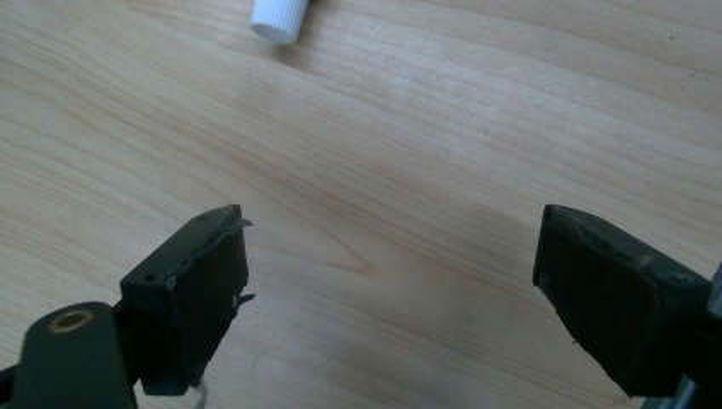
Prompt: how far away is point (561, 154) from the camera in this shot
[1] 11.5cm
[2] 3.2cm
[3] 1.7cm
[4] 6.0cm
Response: 1

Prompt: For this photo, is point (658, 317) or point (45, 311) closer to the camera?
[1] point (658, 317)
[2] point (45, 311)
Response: 1

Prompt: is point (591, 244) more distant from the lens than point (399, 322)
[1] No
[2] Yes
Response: 1

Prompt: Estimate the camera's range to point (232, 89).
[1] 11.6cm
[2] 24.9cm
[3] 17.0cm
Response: 1

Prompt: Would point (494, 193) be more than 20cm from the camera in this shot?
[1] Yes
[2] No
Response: 2

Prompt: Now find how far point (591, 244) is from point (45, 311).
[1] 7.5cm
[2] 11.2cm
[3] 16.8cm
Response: 3

